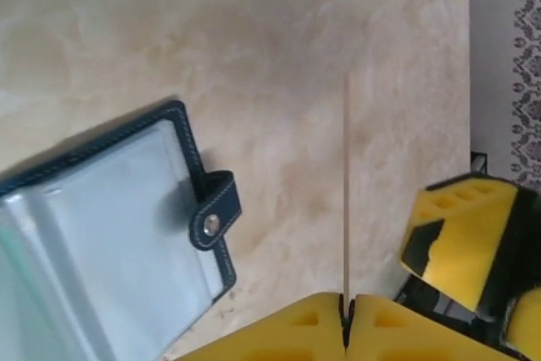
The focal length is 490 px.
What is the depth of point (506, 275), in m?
0.214
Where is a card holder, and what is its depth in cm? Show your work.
Location: (121, 221)
Edges: (2, 330), (199, 156)
Apparent size = sqrt((199 - 2)^2 + (330 - 156)^2) = 263 px
Actual size: about 9.8 cm
Distance from the camera = focal length * actual size / apparent size = 490 * 9.8 / 263 = 18.3 cm
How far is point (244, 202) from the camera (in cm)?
26.9
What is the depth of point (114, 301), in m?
0.194
